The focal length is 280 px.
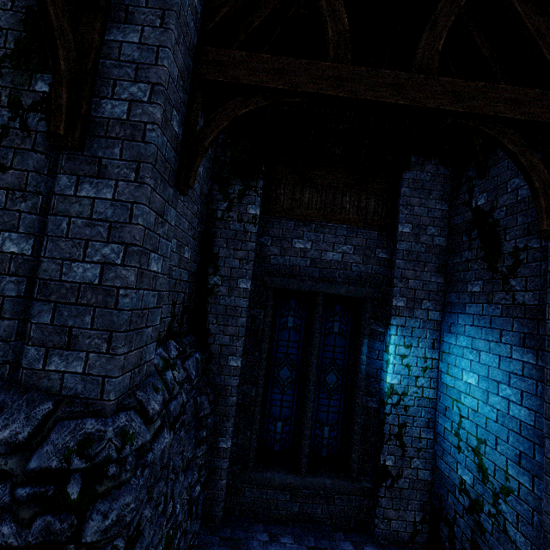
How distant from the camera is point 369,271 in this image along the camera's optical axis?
18.8ft

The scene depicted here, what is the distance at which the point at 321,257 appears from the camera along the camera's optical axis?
5.73 m

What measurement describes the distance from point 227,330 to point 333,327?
228cm

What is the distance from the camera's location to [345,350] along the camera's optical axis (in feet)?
19.5

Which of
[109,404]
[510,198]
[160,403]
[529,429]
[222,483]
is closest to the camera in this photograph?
[109,404]

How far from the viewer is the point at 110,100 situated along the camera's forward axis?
2.48 metres

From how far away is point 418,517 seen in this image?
16.7 ft

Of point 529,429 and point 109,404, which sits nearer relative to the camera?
point 109,404

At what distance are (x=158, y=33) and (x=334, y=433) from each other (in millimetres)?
6859

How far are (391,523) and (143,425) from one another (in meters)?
5.28

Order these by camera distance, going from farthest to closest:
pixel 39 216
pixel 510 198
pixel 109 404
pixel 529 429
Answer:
pixel 510 198
pixel 529 429
pixel 39 216
pixel 109 404

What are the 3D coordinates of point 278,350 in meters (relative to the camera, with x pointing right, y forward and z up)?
(0.06, 5.91, -1.61)

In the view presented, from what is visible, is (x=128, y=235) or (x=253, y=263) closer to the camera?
(x=128, y=235)

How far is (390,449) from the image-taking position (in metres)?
5.17

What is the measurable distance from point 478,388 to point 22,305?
6054 mm

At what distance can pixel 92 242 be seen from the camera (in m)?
2.37

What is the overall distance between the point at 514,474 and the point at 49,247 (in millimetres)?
6046

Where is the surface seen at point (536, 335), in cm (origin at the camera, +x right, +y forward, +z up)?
(342, 360, -79)

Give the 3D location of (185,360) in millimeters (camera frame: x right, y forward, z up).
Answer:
(-1443, 4418, -1374)

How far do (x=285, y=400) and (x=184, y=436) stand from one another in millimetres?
2424

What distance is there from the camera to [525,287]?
12.6ft

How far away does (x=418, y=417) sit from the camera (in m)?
5.23

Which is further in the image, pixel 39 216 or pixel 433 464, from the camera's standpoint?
pixel 433 464
